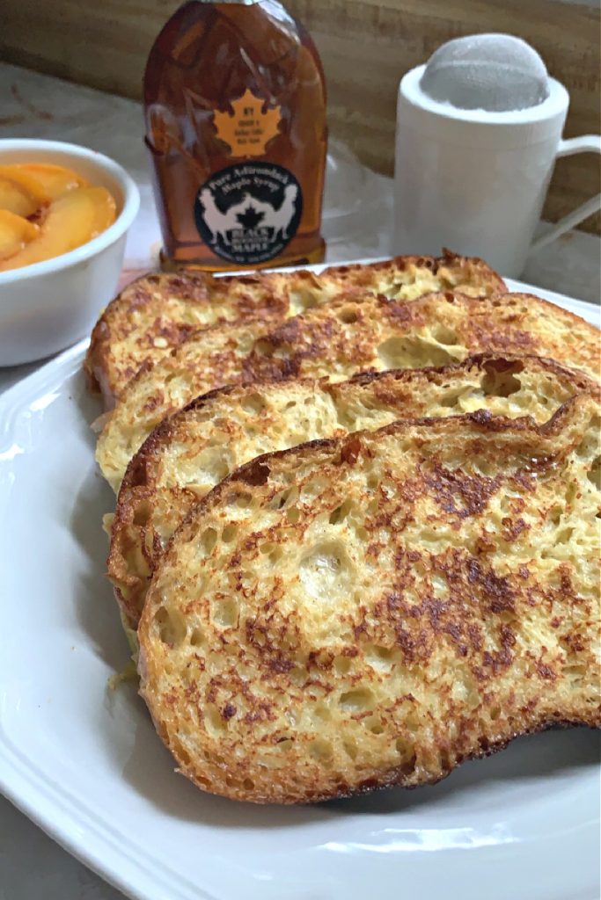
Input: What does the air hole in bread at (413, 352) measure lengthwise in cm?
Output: 2.5
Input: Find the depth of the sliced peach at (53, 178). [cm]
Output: 43.9
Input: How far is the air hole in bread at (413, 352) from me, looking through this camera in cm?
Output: 37.6
